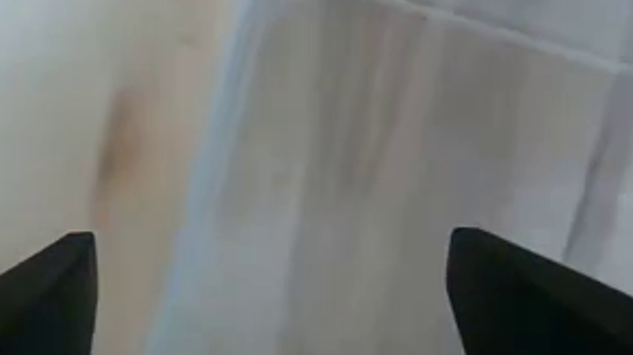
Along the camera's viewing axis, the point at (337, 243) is 20.6 centimeters out.
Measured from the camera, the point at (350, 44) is 19.7 centimeters away.
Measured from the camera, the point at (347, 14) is 19.5 centimeters away.
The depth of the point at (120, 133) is 18.9 centimeters.
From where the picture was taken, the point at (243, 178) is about 19.8 centimeters away.
